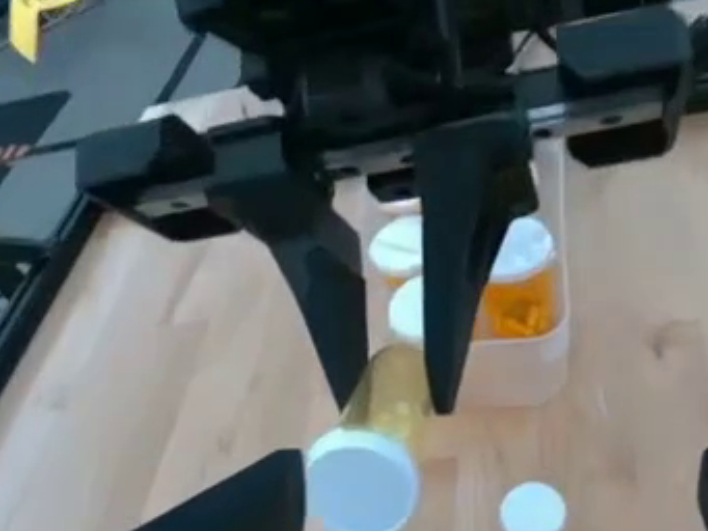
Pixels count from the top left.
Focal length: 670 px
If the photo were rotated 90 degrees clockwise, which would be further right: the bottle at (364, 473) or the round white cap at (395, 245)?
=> the round white cap
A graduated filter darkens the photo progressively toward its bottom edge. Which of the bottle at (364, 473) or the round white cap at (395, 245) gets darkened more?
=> the bottle
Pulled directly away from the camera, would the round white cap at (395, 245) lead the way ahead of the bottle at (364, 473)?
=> yes
